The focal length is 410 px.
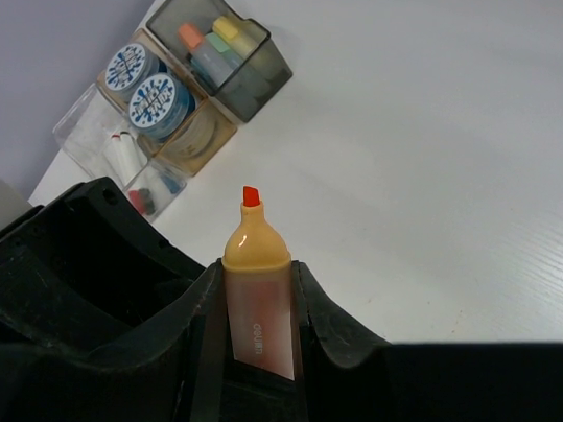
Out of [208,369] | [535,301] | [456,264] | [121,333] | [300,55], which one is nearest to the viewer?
[208,369]

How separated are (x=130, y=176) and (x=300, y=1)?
27.6cm

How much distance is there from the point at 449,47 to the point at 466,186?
13.3cm

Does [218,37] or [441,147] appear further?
[218,37]

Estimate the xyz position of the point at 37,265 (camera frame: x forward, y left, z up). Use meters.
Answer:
(0.129, 0.078, -0.017)

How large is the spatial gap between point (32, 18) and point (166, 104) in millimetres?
261

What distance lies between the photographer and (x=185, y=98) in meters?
0.403

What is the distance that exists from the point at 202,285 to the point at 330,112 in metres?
0.314

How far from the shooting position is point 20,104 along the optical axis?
1.745ft

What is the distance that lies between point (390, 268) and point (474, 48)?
0.205 meters

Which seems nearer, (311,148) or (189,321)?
(189,321)

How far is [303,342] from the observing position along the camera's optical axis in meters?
0.083

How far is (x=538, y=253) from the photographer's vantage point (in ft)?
0.961

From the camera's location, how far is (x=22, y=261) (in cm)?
12.5

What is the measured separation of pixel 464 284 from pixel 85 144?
46.4 cm

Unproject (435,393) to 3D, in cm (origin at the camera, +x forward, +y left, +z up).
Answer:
(3.2, -1.2, -1.4)

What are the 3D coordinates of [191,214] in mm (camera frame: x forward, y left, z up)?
(435, 95, -4)

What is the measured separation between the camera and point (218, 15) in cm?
48.1

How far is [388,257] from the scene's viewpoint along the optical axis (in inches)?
13.23

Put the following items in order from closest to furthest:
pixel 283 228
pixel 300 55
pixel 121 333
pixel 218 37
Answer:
pixel 121 333 < pixel 283 228 < pixel 300 55 < pixel 218 37

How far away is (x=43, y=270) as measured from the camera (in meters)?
0.130

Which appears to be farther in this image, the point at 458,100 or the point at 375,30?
the point at 375,30

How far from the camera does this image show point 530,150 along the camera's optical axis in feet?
1.036
